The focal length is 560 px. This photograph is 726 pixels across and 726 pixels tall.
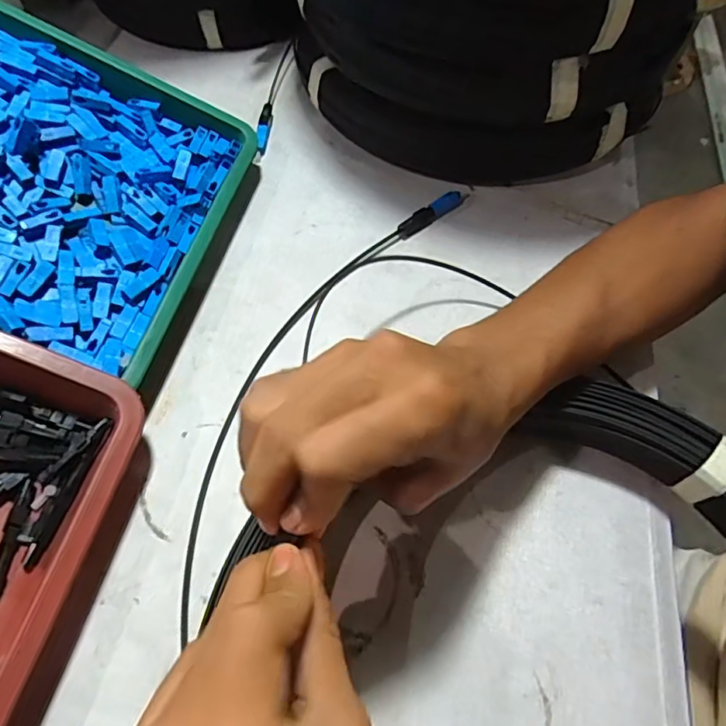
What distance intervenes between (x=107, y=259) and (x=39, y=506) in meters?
0.15

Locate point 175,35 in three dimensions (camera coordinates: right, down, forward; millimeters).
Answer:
(-177, -311, 506)

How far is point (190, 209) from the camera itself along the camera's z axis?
1.277ft

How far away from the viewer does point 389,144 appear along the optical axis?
42.4 centimetres

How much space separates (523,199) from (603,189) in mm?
66

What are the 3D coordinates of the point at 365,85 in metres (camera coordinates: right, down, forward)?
(0.002, -0.202, 0.391)

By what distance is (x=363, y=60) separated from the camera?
372mm

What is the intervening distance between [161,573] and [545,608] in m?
0.20

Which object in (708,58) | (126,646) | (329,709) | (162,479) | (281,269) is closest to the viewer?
(329,709)

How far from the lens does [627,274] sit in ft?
0.97

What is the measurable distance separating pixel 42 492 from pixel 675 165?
1.61 m

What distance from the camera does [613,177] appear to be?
437 millimetres

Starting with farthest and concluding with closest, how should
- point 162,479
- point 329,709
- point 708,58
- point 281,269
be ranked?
1. point 708,58
2. point 281,269
3. point 162,479
4. point 329,709

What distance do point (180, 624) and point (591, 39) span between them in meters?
0.40

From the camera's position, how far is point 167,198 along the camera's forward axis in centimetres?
38.8

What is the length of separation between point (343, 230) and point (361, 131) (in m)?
0.09

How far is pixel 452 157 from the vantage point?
0.41 meters

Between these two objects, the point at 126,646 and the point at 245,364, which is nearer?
the point at 126,646

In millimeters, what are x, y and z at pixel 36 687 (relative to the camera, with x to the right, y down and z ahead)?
(-152, 149, 275)

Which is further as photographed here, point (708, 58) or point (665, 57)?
point (708, 58)

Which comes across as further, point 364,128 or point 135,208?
point 364,128

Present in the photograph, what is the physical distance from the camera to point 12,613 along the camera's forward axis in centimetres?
28.9

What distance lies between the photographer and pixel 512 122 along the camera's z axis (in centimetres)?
38.7
